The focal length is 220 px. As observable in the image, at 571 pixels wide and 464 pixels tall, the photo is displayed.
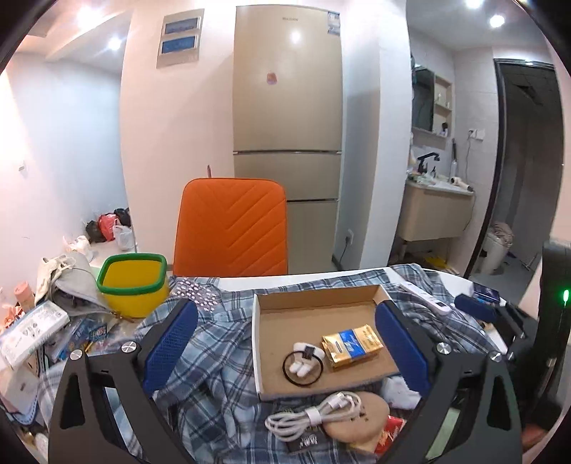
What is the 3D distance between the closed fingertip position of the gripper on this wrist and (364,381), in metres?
0.205

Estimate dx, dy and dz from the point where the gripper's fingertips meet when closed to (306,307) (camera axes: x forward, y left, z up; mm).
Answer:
(261, -40, -93)

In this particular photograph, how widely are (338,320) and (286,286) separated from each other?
0.461 ft

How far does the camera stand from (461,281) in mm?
458

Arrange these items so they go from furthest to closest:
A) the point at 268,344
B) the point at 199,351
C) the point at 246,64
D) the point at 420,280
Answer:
the point at 246,64 → the point at 420,280 → the point at 268,344 → the point at 199,351

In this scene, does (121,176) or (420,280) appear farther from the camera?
(121,176)

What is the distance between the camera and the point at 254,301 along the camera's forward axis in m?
0.350

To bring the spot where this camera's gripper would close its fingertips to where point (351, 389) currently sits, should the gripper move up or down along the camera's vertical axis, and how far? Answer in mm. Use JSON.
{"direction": "down", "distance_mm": 164}

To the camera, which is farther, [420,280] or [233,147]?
[233,147]

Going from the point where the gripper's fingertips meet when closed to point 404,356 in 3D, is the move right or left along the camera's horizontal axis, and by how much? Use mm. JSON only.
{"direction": "right", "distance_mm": 51}

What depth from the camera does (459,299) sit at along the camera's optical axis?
175mm

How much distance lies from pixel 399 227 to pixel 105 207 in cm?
350.9

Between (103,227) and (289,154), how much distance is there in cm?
248.8

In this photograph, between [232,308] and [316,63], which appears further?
[316,63]

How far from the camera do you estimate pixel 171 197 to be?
4.791 feet

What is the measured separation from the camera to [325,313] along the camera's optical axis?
15.00 inches

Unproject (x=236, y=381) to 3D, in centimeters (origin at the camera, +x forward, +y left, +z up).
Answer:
(25.4, 6.8, -19.9)

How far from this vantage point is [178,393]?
0.612ft

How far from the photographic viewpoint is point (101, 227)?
202.7cm

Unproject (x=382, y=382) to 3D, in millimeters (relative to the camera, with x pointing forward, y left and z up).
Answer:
(233, -135, -200)

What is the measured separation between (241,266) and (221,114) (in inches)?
44.54

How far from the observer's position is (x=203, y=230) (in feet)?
2.154

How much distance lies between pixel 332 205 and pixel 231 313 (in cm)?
87.5

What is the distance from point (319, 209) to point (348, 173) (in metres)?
0.575

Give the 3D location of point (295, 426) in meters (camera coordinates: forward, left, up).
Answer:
(0.177, -0.012, -0.209)

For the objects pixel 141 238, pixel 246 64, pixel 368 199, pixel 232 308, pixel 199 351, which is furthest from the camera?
pixel 141 238

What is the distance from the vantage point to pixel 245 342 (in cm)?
32.6
